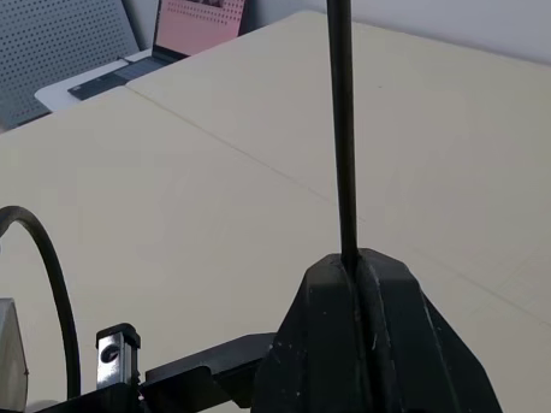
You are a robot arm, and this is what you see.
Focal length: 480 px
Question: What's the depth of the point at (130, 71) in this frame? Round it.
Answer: 1.11 m

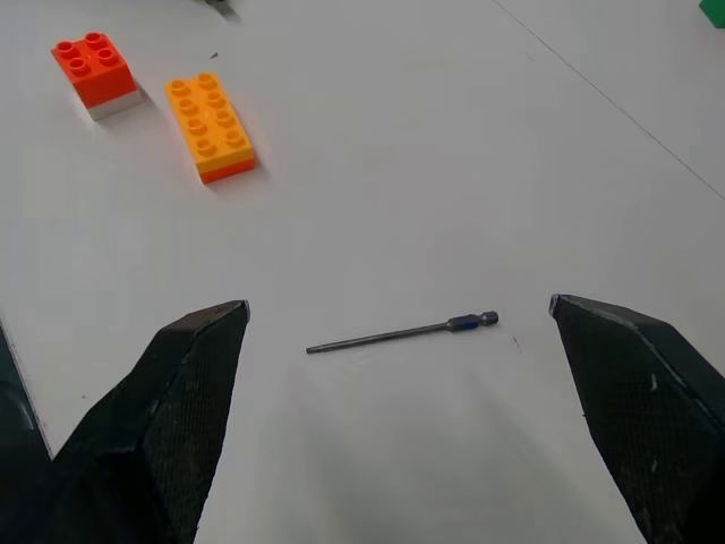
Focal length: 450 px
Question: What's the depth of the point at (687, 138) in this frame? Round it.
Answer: 0.30 m

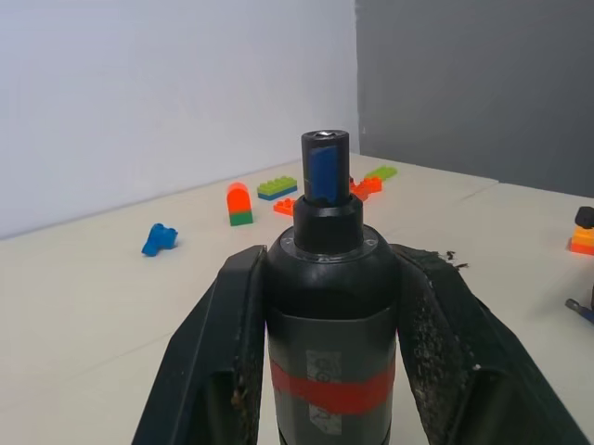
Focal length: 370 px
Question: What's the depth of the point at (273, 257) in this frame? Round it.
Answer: 0.09 m

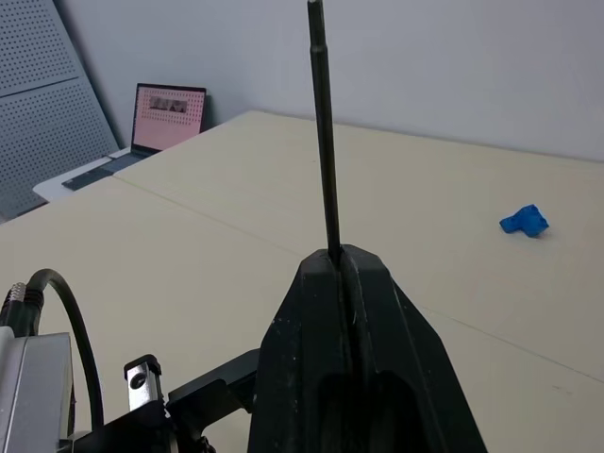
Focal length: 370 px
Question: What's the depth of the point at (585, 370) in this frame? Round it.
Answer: 0.28 m

